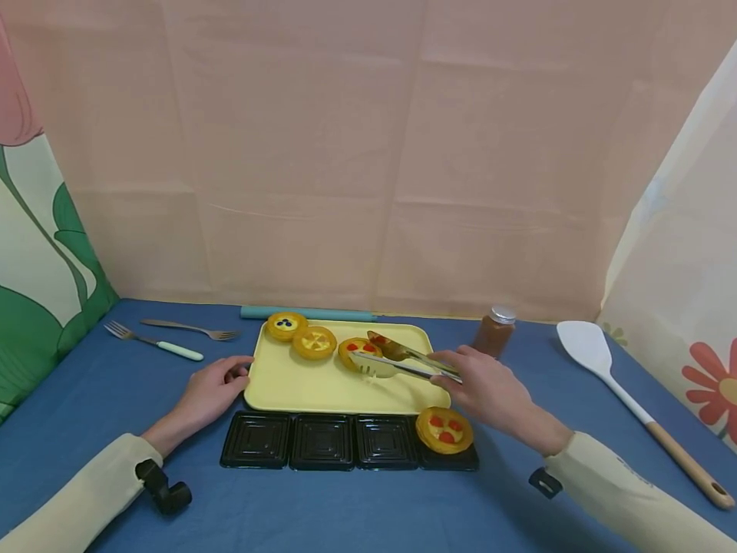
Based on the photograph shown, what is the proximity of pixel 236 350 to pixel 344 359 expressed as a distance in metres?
0.185

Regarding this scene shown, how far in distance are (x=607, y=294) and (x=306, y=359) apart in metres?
0.682

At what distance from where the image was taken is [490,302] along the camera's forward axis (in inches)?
30.38

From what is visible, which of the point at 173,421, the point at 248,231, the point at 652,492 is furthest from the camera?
the point at 248,231

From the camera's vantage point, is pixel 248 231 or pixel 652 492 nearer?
pixel 652 492

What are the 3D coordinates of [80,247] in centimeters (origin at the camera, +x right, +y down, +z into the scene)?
(-47.3, -5.3, 57.0)

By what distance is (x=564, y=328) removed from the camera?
74.2 cm

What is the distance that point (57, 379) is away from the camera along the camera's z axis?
513 mm

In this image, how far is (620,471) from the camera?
1.151 feet

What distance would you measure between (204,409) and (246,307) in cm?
28.7

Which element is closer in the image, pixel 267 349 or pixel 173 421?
pixel 173 421

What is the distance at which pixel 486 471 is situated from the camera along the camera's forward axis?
1.603ft

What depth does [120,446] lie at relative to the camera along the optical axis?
1.189 ft

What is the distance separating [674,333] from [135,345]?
92.0 cm

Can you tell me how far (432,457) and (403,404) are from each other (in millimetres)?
91

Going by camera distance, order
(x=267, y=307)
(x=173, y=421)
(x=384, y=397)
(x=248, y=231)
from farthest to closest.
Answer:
(x=267, y=307), (x=248, y=231), (x=384, y=397), (x=173, y=421)

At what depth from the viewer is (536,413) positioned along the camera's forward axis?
0.411 metres

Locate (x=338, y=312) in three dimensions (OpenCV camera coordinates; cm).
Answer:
(-6.1, 8.0, 72.9)

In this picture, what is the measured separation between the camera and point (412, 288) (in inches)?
28.99

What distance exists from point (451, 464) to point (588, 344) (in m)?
0.409

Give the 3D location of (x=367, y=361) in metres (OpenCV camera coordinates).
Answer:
(-0.003, 0.148, 0.570)

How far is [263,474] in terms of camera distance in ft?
1.419

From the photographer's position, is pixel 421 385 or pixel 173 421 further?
pixel 421 385
